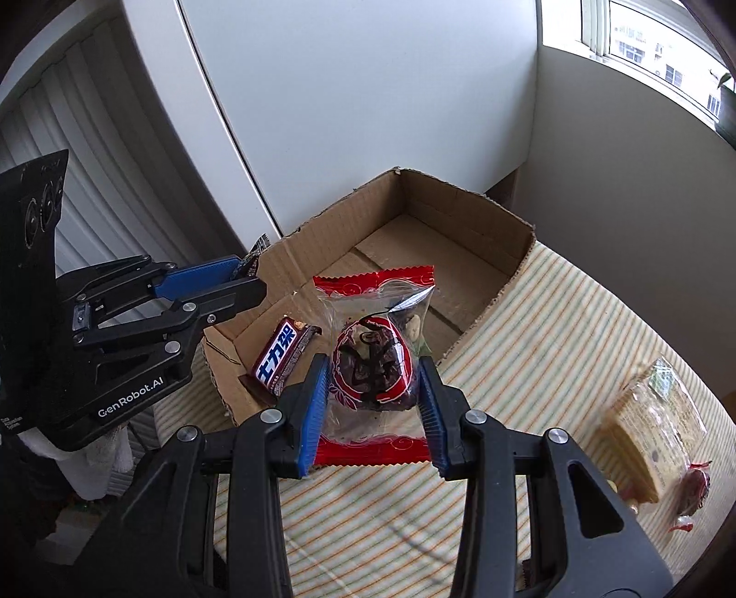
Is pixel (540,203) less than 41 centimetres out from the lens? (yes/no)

No

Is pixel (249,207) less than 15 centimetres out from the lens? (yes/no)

No

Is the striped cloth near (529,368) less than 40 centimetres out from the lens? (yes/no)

Yes

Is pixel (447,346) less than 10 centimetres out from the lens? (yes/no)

No

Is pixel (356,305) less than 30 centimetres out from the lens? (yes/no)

Yes

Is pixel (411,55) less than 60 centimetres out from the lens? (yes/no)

Yes

